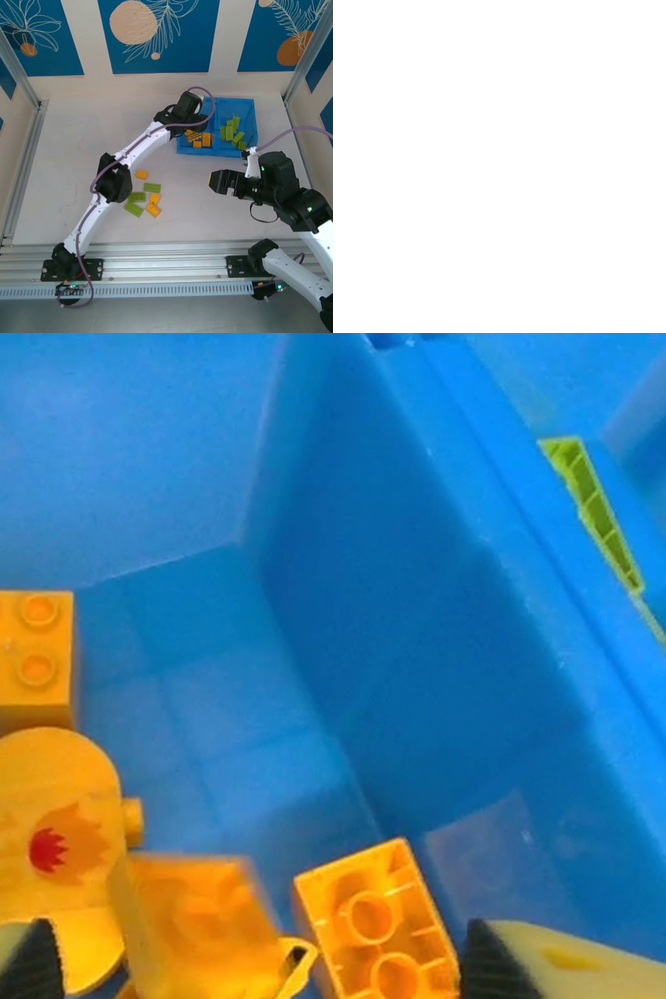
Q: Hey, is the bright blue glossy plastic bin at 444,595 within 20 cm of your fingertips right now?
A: Yep
